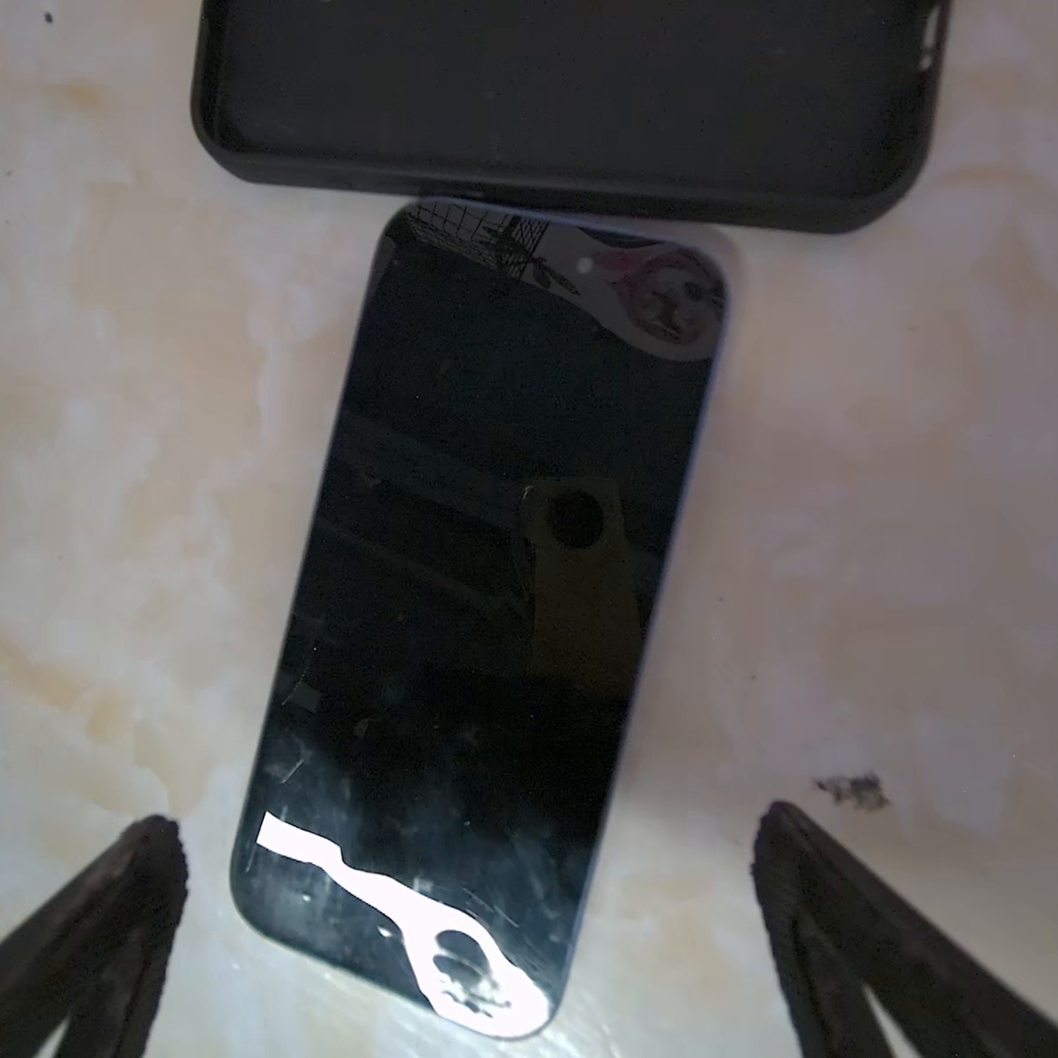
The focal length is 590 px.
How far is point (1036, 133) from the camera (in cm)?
11.3
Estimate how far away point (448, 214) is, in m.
0.12
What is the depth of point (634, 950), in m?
0.12
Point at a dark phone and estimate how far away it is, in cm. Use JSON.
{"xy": [540, 328], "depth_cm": 11.8}
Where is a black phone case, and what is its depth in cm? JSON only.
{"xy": [740, 112], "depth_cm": 11.8}
